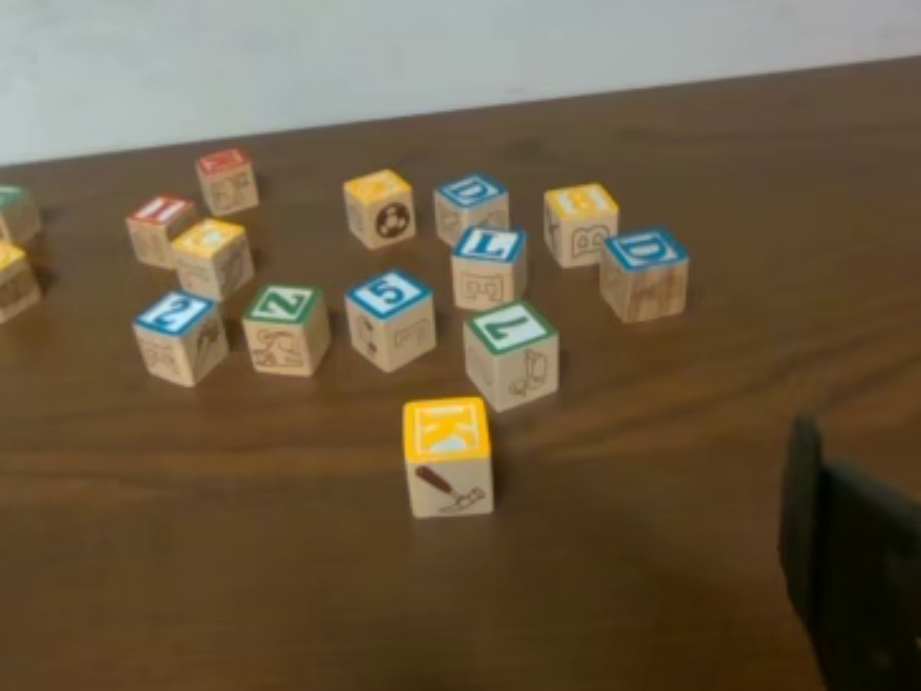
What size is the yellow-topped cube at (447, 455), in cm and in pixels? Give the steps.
Physical span ≈ 4.0 cm
Edge pixels: (444, 401), (452, 514)
Span in pixels = √((452 − 444)² + (514 − 401)²) = 113 px
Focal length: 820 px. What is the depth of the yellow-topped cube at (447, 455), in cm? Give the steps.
Depth = focal length × physical span / span in pixels = 820 × 4.0 / 113 = 29.0 cm
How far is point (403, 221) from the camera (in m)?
0.463
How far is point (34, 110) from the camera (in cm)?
61.4
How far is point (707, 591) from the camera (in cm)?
26.2
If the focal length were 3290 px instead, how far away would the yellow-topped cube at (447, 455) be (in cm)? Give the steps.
Depth = focal length × physical span / span in pixels = 3290 × 4.0 / 113 = 116.5 cm
